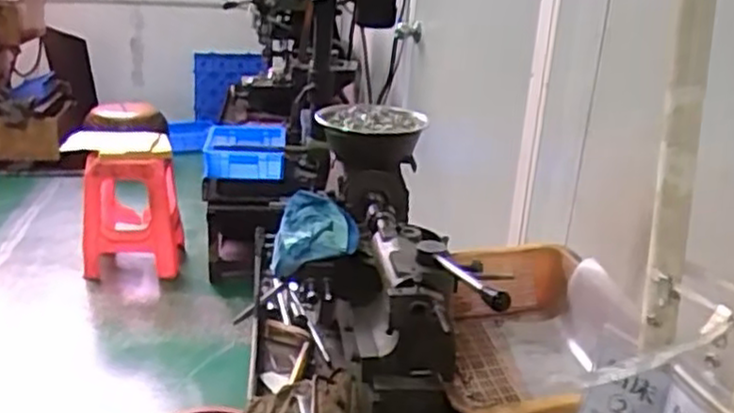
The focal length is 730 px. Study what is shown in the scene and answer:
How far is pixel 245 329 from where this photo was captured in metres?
2.642

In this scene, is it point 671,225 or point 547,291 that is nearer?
point 671,225

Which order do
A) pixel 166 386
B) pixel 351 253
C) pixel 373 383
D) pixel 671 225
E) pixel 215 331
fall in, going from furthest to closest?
pixel 215 331 > pixel 166 386 > pixel 351 253 > pixel 373 383 > pixel 671 225

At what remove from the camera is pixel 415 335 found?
859mm

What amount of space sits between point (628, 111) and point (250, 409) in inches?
42.10

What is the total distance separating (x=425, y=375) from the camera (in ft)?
2.836

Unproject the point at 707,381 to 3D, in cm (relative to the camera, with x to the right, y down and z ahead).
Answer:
(23.7, 12.3, 52.8)

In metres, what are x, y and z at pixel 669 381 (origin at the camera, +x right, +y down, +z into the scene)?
(0.231, 0.135, 0.577)

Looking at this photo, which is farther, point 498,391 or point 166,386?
point 166,386

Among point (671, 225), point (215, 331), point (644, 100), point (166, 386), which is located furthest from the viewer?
point (215, 331)

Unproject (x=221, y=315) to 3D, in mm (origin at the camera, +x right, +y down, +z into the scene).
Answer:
(-567, 424, 2810)

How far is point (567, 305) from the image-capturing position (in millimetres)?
1191

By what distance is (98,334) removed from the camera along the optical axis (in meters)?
2.692

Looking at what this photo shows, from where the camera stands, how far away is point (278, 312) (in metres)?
1.225

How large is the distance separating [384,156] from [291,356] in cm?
34.4

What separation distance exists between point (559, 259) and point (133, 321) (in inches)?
81.52

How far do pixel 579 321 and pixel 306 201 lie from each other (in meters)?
0.473

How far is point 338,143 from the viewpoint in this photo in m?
1.143

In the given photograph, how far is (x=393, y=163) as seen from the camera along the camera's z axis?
1134 mm

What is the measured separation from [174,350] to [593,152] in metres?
1.643

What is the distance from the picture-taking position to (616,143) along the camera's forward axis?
1.653 meters

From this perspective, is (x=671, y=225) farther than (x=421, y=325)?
No

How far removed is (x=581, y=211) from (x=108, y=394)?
181.2 cm
